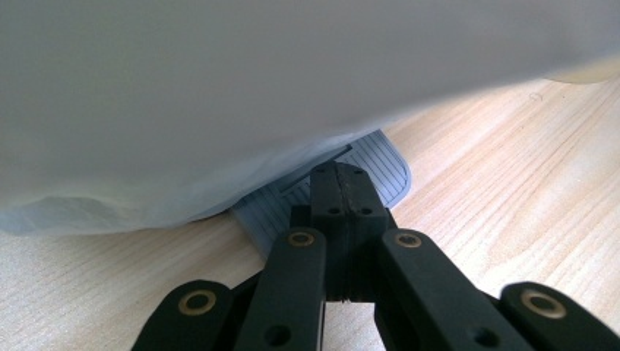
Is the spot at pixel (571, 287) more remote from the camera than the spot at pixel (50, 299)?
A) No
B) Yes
B)
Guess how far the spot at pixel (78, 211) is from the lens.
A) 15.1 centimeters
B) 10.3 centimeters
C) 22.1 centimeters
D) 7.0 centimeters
B)
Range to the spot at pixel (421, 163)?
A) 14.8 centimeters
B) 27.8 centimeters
A)
